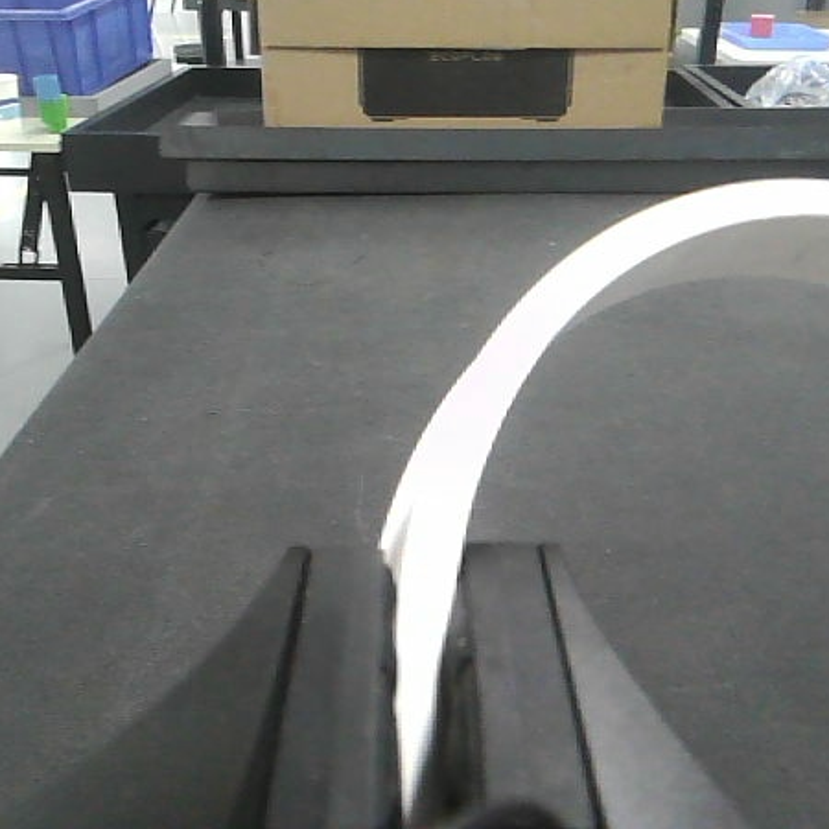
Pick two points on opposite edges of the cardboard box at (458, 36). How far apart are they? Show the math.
Physical size ≈ 44.4 cm
Opposite edges: (262, 36), (671, 36)
Apparent size = 671 − 262 = 409 px
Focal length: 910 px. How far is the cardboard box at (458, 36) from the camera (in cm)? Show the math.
Depth = focal length × physical size / apparent size = 910 × 44.4 / 409 = 98.8 cm
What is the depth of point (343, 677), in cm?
7.9
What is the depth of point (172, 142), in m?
1.036
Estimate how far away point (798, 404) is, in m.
0.635
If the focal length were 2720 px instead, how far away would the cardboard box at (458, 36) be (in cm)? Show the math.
Depth = focal length × physical size / apparent size = 2720 × 44.4 / 409 = 295.3 cm
